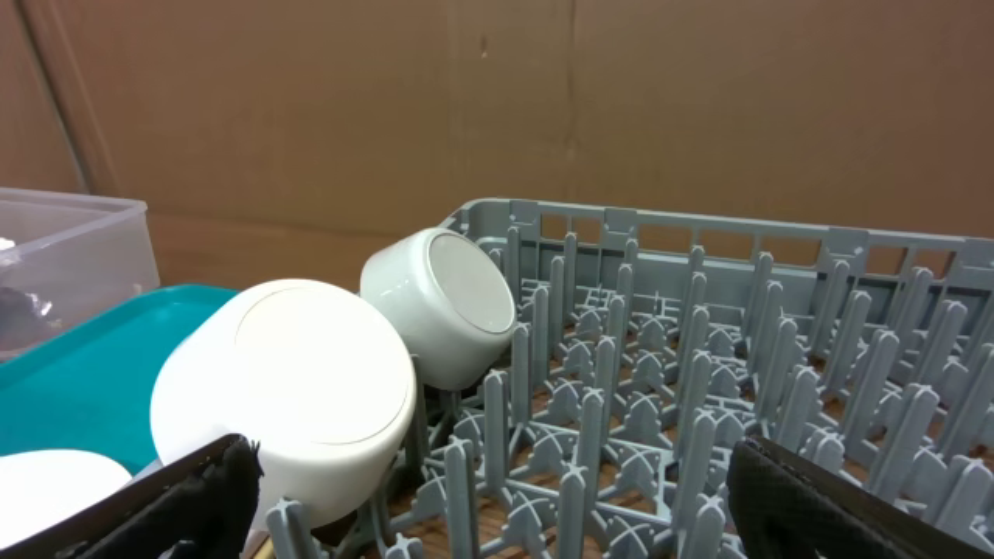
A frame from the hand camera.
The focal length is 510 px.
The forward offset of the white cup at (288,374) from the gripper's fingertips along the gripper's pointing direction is 0.105 metres.
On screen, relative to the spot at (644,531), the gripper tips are higher.
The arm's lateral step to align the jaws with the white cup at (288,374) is 0.088 metres to the left.
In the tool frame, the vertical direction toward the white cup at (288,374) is down.
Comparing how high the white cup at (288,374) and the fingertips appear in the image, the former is higher.
